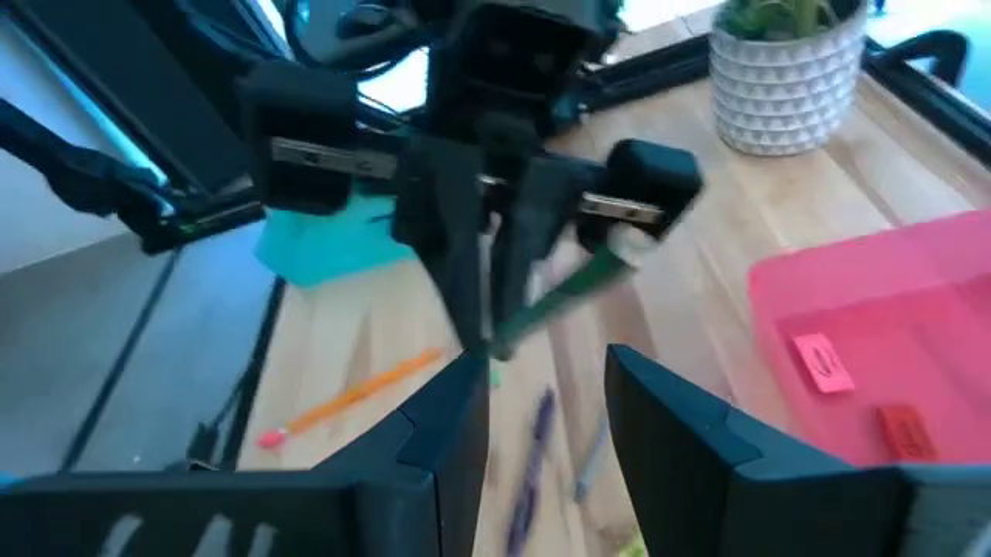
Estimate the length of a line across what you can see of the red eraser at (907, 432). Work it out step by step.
Real size ≈ 2.5 cm
Endpoints: (888, 441), (924, 426)
Size in the image = sqrt((924 - 888)^2 + (441 - 426)^2) = 39 px
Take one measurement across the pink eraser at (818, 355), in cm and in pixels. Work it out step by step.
Real size ≈ 4.6 cm
Endpoints: (807, 335), (839, 390)
Size in the image = sqrt((839 - 807)^2 + (390 - 335)^2) = 64 px
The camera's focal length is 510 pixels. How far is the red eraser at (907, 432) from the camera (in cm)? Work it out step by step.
Depth = focal length * real size / size in the image = 510 * 2.5 / 39 = 32.7 cm
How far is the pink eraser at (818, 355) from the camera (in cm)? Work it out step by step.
Depth = focal length * real size / size in the image = 510 * 4.6 / 64 = 36.7 cm
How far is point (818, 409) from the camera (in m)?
0.357
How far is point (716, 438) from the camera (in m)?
0.067
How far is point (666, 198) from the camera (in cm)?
19.4
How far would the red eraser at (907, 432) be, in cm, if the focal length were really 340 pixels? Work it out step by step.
Depth = focal length * real size / size in the image = 340 * 2.5 / 39 = 21.8 cm
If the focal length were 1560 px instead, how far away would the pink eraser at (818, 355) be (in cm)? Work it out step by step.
Depth = focal length * real size / size in the image = 1560 * 4.6 / 64 = 112.1 cm
